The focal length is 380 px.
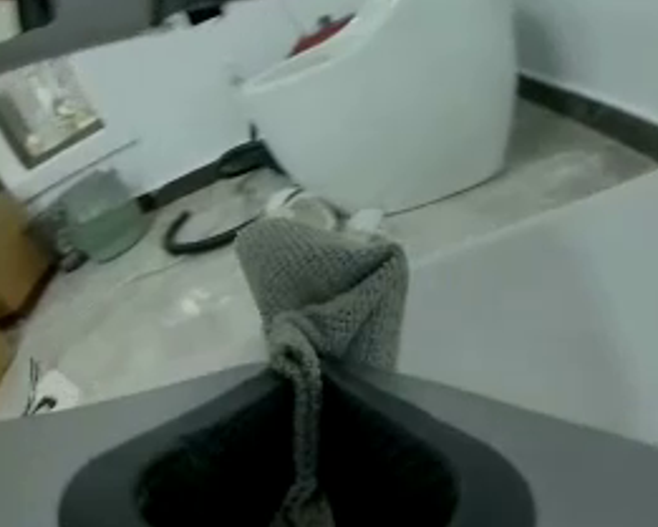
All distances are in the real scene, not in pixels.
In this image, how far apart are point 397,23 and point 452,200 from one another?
44.7cm

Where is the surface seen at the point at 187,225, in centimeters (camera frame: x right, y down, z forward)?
(-55.2, -13.5, 144.7)

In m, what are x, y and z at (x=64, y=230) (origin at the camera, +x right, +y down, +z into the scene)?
(-1.113, -0.094, 1.423)

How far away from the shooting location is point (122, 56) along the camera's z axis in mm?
1339

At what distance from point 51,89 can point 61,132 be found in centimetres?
23.0

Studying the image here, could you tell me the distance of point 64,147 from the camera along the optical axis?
1.607 meters

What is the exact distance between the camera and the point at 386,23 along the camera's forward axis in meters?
0.616

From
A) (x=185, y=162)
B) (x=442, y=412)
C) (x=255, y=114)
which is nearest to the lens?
(x=442, y=412)

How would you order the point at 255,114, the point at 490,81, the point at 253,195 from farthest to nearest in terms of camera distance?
the point at 253,195, the point at 255,114, the point at 490,81

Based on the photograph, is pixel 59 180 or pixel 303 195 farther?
pixel 59 180

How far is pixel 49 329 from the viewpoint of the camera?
123.5cm

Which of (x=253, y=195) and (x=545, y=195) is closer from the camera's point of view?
(x=545, y=195)

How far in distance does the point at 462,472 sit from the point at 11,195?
6.995 feet

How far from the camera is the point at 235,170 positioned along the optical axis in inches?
58.71

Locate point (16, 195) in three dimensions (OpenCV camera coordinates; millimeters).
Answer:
(-1635, -279, 1641)

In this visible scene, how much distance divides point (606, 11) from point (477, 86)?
0.339 m

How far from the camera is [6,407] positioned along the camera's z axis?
93.4 cm

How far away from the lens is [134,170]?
5.366 feet

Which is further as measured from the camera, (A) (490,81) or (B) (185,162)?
(B) (185,162)

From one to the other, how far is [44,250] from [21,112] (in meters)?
0.775

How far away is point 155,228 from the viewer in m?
1.557

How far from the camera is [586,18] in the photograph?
66.4 centimetres

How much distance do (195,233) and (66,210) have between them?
0.578 meters
